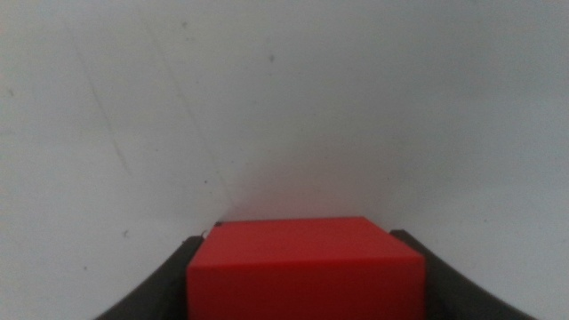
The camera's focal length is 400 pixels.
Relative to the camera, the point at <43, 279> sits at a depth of 0.127 m.
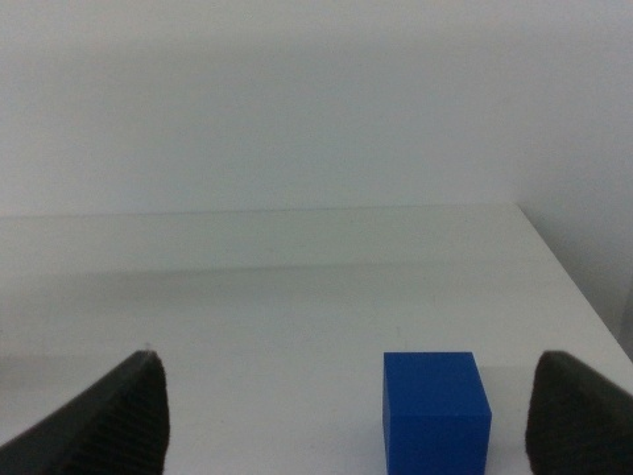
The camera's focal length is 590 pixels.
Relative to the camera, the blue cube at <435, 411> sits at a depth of 0.296 m.
